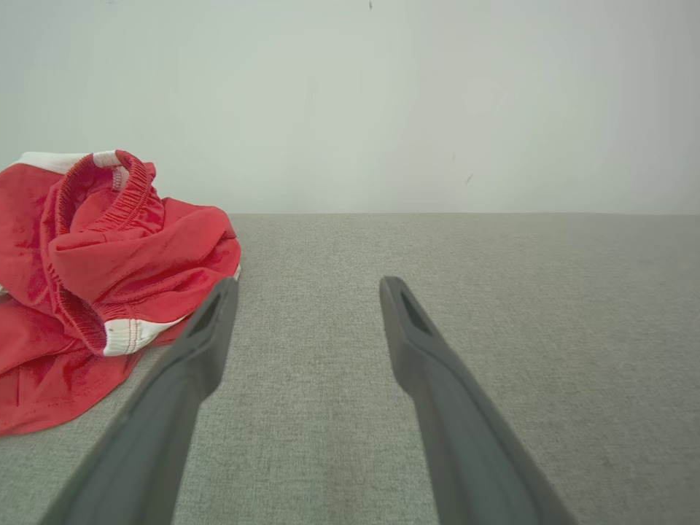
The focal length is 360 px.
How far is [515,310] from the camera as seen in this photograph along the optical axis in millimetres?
292

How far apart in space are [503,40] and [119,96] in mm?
598

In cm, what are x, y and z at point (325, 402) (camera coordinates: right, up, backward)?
(-1.5, -8.6, -21.1)

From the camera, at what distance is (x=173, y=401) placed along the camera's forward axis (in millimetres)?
64

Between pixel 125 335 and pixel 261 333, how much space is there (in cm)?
9.2

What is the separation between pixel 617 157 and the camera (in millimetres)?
657

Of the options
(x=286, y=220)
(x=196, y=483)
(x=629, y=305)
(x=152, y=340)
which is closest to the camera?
(x=196, y=483)

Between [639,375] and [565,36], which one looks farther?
[565,36]

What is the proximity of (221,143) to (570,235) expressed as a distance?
517 millimetres

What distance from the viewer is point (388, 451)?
19.0 cm

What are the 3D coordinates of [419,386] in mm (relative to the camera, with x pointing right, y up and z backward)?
(15, -28, -80)

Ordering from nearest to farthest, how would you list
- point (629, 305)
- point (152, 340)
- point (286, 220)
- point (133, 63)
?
point (152, 340) < point (629, 305) < point (286, 220) < point (133, 63)

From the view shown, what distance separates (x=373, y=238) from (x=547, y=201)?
1.457ft

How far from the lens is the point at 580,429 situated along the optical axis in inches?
8.28

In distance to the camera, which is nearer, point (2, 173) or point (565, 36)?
point (2, 173)

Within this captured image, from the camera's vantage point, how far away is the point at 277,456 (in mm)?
183

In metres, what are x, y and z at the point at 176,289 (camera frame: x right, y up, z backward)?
(-0.128, -0.020, -0.245)

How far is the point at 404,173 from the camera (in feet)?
2.088

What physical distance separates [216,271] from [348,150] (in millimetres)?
409

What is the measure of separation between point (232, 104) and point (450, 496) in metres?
0.610

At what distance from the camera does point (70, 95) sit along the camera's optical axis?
1.701ft

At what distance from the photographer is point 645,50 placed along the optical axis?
0.579 metres

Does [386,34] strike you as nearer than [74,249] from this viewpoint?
No
